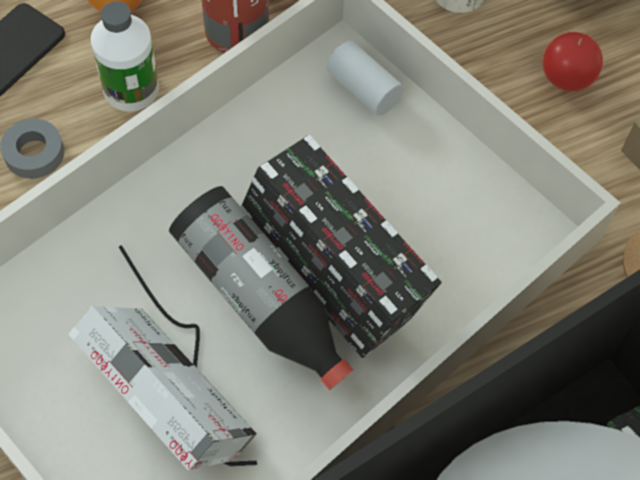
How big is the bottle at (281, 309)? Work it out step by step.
Actual size ~ 21.2 cm
Opposite edges: (191, 203), (341, 380)
Size in pixels = sqrt((341 - 191)**2 + (380 - 203)**2) = 232 px
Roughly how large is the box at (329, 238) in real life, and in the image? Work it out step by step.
Actual size ~ 19.8 cm
Opposite edges: (264, 163), (404, 323)
Size in pixels = sqrt((404 - 264)**2 + (323 - 163)**2) = 213 px
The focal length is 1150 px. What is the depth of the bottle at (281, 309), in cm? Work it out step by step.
Depth = focal length * actual size / size in pixels = 1150 * 21.2 / 232 = 105.1 cm
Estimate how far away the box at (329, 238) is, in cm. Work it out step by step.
Depth = focal length * actual size / size in pixels = 1150 * 19.8 / 213 = 106.9 cm
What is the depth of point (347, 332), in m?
1.094
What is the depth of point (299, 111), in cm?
127.0
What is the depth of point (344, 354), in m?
1.138
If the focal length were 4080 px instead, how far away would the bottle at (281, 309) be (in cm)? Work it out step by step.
Depth = focal length * actual size / size in pixels = 4080 * 21.2 / 232 = 372.8 cm
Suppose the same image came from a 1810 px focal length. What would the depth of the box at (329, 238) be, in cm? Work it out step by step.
Depth = focal length * actual size / size in pixels = 1810 * 19.8 / 213 = 168.3 cm
